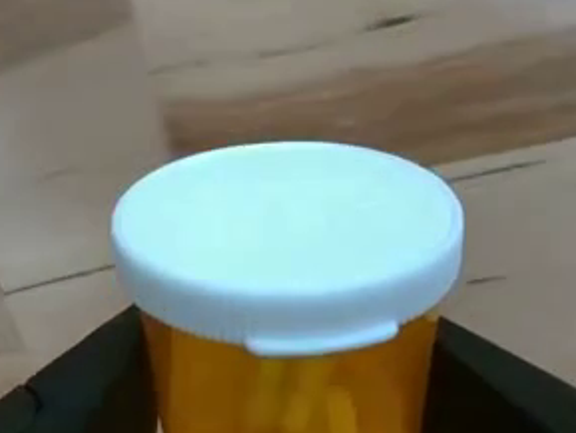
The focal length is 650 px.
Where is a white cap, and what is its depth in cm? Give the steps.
Location: (288, 242)
Edges: (114, 248), (461, 248)
Size in pixels = 461 - 114 = 347 px
Actual size: about 4.3 cm
Distance from the camera = focal length * actual size / size in pixels = 650 * 4.3 / 347 = 8.1 cm
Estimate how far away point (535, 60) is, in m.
0.102
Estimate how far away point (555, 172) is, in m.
0.108
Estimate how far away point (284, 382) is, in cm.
7.6
